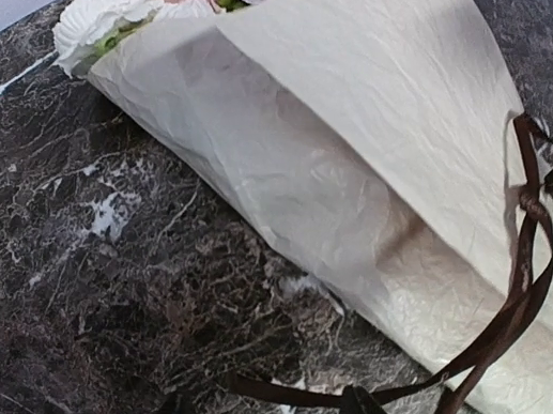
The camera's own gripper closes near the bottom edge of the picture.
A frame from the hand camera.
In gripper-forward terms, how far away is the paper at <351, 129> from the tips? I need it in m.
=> 0.048 m
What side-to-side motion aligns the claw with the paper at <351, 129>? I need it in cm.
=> right by 2.5 cm
